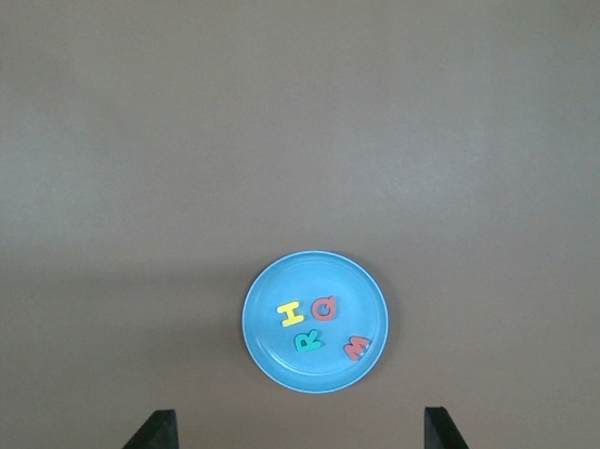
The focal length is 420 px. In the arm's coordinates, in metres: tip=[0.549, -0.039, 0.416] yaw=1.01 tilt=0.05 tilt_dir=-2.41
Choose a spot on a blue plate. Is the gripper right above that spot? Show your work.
Blue plate: pixel (328, 374)
Going straight down, the gripper lands at: (332, 273)
Offset right in the picture ≈ -0.007 m
Offset up in the picture ≈ -0.144 m
Picture right, in the arm's axes = (cos(yaw), sin(yaw)) = (cos(1.01), sin(1.01)) = (0.532, 0.847)
Picture up, in the arm's axes = (-sin(yaw), cos(yaw)) = (-0.847, 0.532)
Move = offset right · picture right + offset up · picture up = -0.007 · (0.532, 0.847) + (-0.144) · (-0.847, 0.532) = (0.118, -0.083) m
New position = tip + move = (0.549, -0.039) + (0.118, -0.083) = (0.667, -0.122) m
Distance to move = √(0.118² + (-0.083)²) = 0.144 m
Lined up (within 0.02 m)? 0.144 ≥ 0.02, so no
